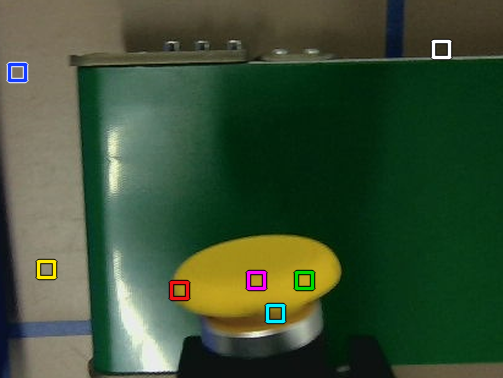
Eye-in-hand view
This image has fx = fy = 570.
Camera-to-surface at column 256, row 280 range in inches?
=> approx. 5.2 inches
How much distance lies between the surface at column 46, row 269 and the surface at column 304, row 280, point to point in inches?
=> approx. 10.0 inches
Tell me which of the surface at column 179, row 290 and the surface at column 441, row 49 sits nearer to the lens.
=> the surface at column 179, row 290
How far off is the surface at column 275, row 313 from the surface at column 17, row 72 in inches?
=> approx. 10.0 inches
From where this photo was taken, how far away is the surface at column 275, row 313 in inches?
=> approx. 5.1 inches
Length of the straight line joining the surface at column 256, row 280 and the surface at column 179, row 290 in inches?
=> approx. 0.8 inches
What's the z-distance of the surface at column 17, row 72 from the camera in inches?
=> approx. 12.6 inches
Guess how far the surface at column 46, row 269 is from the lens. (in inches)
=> approx. 13.6 inches
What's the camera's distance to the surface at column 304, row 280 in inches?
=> approx. 5.2 inches
